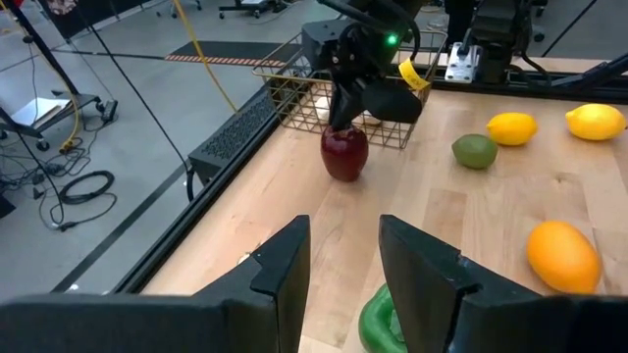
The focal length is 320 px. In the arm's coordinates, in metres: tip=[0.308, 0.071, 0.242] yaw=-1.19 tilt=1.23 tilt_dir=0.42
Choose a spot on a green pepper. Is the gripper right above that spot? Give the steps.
Green pepper: pixel (378, 325)
Spot straight below the gripper: below the picture
Error right in the picture ≈ 0.020 m
Error up in the picture ≈ 0.050 m
Picture right, in the arm's axes = (cos(yaw), sin(yaw)) = (cos(-1.19), sin(-1.19)) = (0.372, -0.928)
Picture up, in the arm's axes = (-sin(yaw), cos(yaw)) = (0.928, 0.372)
Move = error right × picture right + error up × picture up = 0.020 × (0.372, -0.928) + 0.050 × (0.928, 0.372) = (0.054, 0.000) m
Goal = tip + move = (0.308, 0.071) + (0.054, 0.000) = (0.362, 0.071) m
Distance to move = √(0.054² + 0.000²) = 0.054 m
Lined up (within 0.02 m)? 0.054 ≥ 0.02, so no
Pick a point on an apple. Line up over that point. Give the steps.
Apple: pixel (343, 142)
Spot straight below the gripper: below the picture
Error right in the picture ≈ 0.008 m
Error up in the picture ≈ 0.298 m
Picture right, in the arm's axes = (cos(yaw), sin(yaw)) = (cos(-1.19), sin(-1.19)) = (0.372, -0.928)
Picture up, in the arm's axes = (-sin(yaw), cos(yaw)) = (0.928, 0.372)
Move = error right × picture right + error up × picture up = 0.008 × (0.372, -0.928) + 0.298 × (0.928, 0.372) = (0.280, 0.103) m
Goal = tip + move = (0.308, 0.071) + (0.280, 0.103) = (0.588, 0.174) m
Distance to move = √(0.280² + 0.103²) = 0.298 m
Lined up already (within 0.02 m)? 0.298 ≥ 0.02, so no
